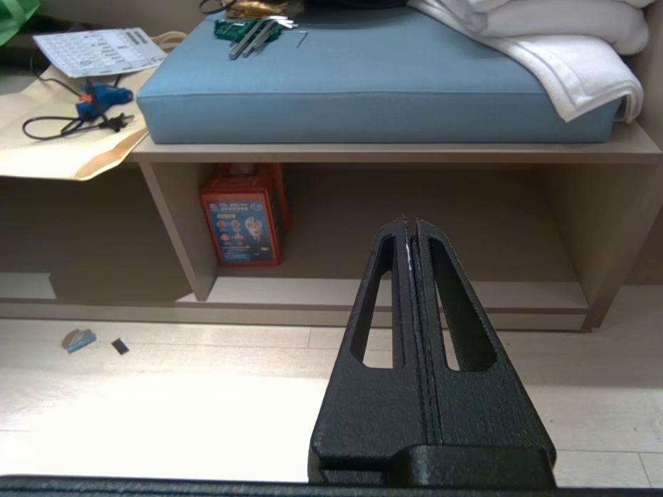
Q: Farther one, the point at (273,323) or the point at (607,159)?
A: The point at (273,323)
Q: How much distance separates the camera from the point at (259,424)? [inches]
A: Approximately 32.3 in
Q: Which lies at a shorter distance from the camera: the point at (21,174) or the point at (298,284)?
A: The point at (21,174)
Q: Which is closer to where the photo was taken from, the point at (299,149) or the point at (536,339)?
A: The point at (299,149)
